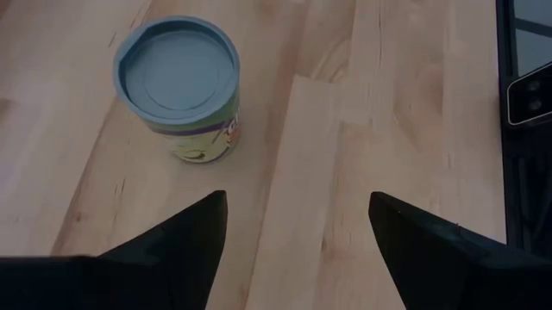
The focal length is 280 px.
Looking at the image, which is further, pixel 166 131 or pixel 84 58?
pixel 84 58

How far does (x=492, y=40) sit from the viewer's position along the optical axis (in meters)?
0.285

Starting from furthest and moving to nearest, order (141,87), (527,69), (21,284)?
(527,69), (141,87), (21,284)

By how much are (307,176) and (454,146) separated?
0.137m

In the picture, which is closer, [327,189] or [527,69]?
[327,189]

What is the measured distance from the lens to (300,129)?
0.772ft

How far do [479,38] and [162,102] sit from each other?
314 mm

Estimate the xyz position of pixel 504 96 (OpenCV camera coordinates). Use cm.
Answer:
(21.2, -5.8, 25.7)

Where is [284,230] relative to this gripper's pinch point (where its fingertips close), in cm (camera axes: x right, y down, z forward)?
(-0.5, 3.6, 10.2)

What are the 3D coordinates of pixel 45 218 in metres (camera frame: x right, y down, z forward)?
(-0.165, 0.043, 0.196)

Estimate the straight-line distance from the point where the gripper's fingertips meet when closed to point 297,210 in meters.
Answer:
0.109

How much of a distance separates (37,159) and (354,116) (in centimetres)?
25.2

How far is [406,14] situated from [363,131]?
0.142 m

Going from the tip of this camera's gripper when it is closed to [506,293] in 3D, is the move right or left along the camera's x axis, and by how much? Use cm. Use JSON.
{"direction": "right", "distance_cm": 3.2}

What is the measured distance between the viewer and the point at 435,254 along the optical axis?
0.069m

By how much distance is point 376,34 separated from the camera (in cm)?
27.1

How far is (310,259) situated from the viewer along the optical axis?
208mm

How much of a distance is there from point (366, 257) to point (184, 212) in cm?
17.2

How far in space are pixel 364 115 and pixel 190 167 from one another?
154 mm

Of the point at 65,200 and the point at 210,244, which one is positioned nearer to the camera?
the point at 210,244

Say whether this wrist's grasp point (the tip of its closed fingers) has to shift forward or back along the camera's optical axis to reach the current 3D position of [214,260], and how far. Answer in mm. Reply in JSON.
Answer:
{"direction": "back", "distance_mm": 19}

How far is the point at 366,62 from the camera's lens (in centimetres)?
26.1

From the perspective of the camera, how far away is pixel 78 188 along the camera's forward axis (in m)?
0.204

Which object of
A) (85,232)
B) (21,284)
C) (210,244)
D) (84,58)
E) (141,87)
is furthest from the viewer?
(84,58)

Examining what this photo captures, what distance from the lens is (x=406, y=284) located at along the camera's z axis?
0.083m

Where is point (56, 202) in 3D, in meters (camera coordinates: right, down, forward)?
(-0.160, 0.033, 0.199)

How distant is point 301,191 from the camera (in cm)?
22.1
